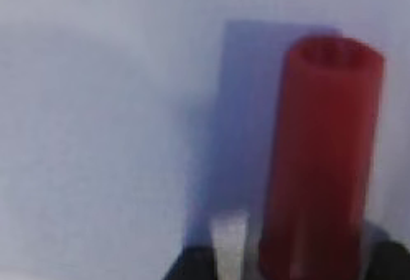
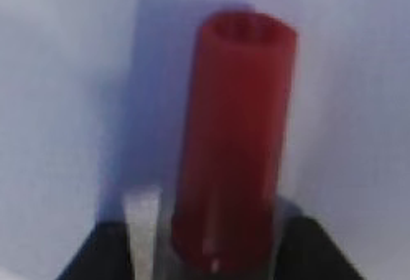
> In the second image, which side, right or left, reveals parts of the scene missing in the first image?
right
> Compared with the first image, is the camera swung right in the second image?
yes
